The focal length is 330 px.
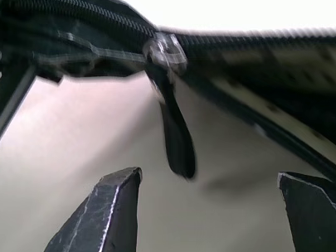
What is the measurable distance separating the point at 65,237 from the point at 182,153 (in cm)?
7.1

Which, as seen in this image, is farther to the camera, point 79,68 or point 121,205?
point 79,68

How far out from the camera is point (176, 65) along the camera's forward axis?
0.103 metres

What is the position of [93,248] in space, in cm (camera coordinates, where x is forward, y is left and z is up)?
(6.1, 1.4, -2.3)

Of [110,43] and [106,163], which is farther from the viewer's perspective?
[106,163]

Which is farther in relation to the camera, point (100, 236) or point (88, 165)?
point (88, 165)

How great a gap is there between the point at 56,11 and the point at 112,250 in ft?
0.348

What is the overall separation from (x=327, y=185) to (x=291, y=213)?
0.060 feet

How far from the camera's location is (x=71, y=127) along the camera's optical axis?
0.215 m

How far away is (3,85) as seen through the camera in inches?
5.93

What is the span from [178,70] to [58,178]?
4.73 inches

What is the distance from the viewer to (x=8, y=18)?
0.145 m

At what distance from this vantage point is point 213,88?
10.7cm

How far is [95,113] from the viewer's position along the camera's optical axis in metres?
0.216

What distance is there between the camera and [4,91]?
15.1 centimetres

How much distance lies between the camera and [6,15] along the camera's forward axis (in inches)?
5.70

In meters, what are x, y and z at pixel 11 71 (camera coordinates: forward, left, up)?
(0.152, 0.070, 0.024)
